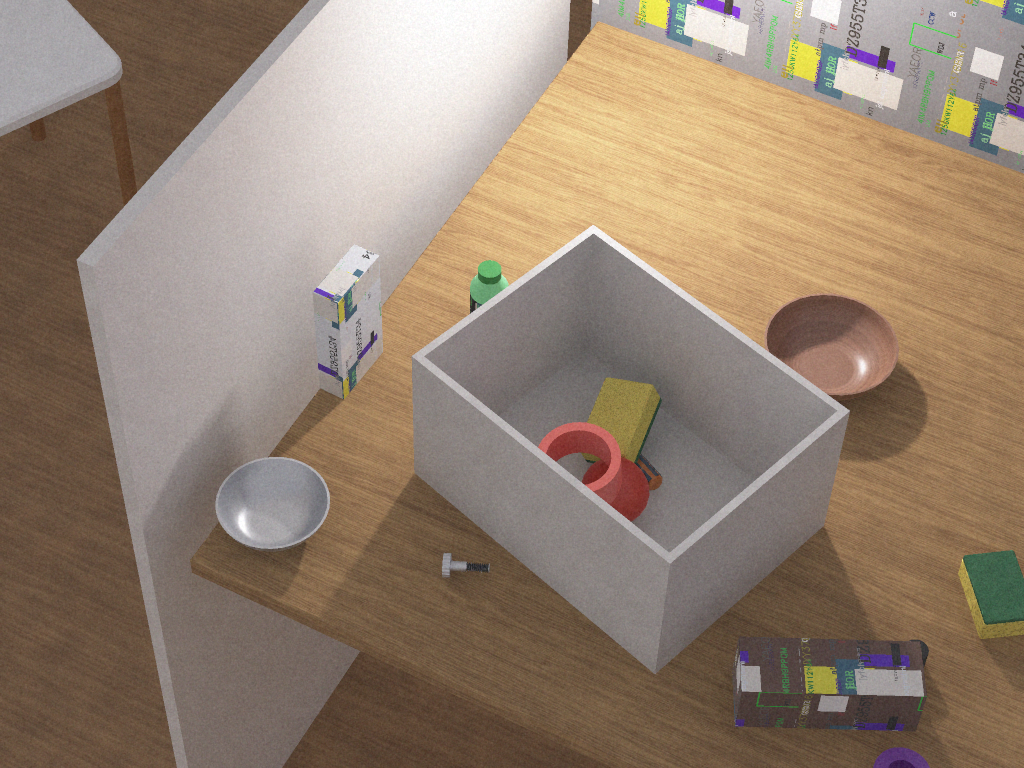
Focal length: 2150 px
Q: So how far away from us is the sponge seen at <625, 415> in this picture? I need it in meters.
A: 2.60 m
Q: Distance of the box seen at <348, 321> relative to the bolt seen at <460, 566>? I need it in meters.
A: 0.33 m
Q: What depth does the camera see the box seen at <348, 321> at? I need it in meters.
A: 2.61 m
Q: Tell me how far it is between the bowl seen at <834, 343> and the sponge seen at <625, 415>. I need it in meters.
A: 0.34 m
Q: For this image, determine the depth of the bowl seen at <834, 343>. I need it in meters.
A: 2.77 m
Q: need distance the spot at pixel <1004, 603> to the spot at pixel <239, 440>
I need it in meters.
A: 0.95 m
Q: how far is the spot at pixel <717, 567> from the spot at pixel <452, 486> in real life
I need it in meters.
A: 0.36 m
